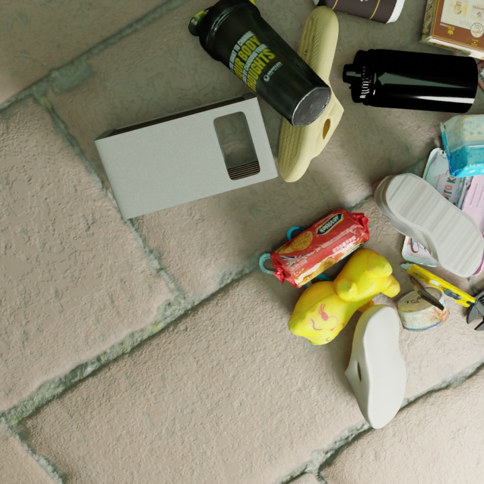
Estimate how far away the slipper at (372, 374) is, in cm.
108.5
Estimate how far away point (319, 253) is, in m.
0.959
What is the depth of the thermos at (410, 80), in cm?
94.4
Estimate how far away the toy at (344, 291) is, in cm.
102.6
